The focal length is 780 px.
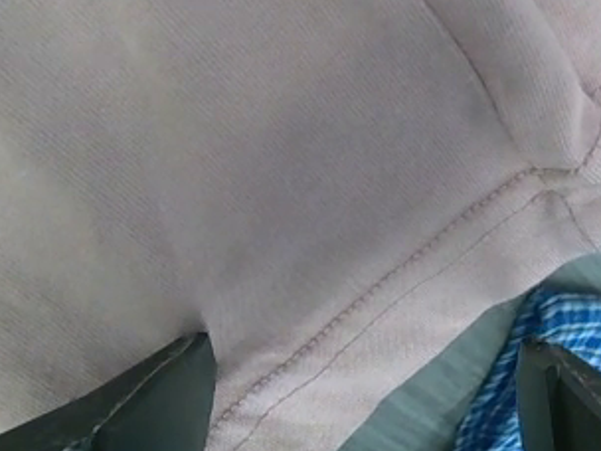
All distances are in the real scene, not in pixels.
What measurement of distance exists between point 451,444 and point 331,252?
0.081m

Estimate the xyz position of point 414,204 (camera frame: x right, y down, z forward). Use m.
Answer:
(0.021, -0.004, 0.144)

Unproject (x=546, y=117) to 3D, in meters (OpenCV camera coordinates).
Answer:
(0.044, -0.019, 0.137)

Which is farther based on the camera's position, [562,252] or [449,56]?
[562,252]

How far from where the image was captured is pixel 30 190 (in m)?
0.124

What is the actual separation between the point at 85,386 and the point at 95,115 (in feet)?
0.170

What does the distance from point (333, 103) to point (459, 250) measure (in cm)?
4.0

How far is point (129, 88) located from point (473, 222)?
0.068 meters

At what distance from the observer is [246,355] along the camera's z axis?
150 mm

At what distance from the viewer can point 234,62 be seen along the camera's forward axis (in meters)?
0.123

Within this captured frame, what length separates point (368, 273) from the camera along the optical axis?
148 mm

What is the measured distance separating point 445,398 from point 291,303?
6.1 cm

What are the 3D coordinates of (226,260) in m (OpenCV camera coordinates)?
(-0.013, 0.006, 0.139)

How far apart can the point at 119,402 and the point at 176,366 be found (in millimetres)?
21

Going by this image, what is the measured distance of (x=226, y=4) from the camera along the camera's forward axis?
0.389 feet

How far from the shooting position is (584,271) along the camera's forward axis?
0.176m

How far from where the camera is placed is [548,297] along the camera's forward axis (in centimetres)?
16.9

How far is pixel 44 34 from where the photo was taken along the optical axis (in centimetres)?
11.3

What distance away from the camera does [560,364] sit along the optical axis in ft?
0.398

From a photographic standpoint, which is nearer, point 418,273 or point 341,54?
point 341,54
